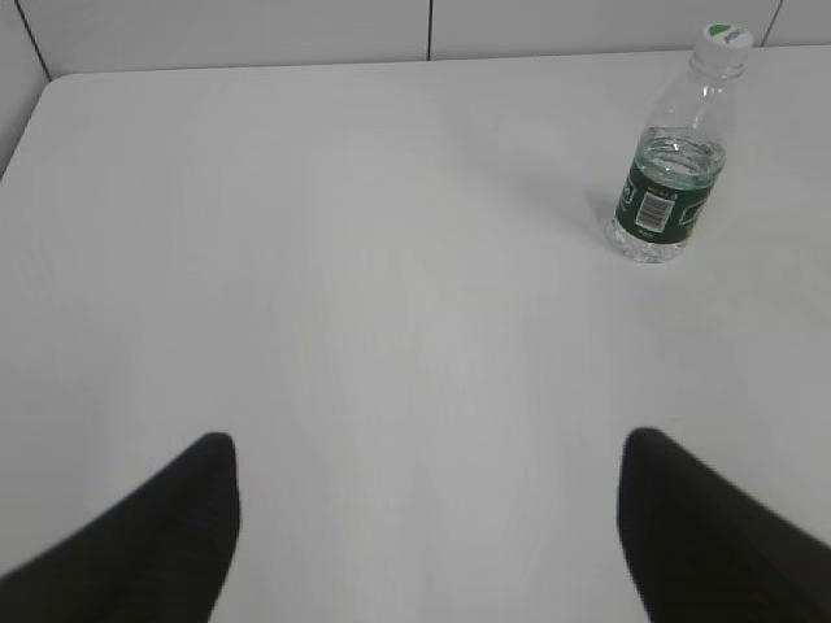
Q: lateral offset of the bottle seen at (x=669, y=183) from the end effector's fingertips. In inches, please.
7 inches right
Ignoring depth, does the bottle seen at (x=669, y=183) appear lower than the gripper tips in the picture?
no
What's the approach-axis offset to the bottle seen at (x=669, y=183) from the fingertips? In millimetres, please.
approx. 349 millimetres
